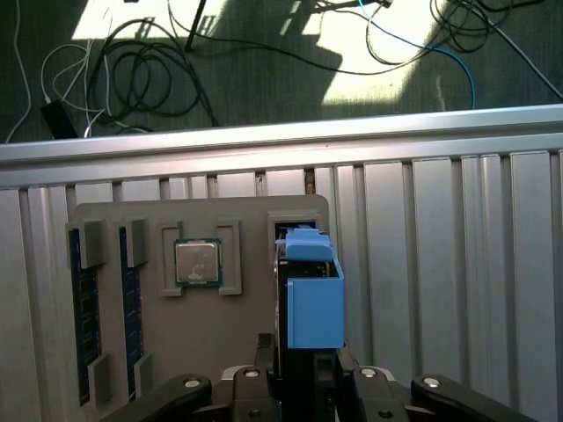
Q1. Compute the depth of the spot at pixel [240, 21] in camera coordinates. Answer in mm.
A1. 1096

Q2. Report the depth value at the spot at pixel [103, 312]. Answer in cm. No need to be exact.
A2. 28

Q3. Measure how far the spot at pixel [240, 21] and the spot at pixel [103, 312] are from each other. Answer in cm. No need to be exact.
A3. 107

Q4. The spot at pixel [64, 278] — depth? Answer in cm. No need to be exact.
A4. 29

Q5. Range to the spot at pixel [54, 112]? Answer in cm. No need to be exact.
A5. 113

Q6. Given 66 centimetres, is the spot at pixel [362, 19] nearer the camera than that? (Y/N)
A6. N

